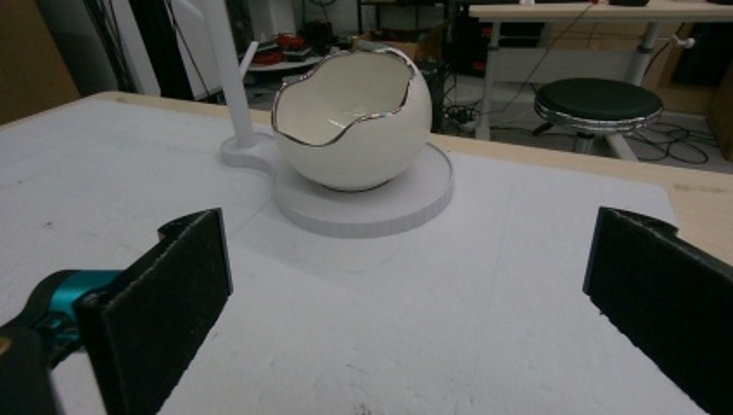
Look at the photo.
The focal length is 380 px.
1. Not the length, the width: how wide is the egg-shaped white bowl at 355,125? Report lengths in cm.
12.0 centimetres
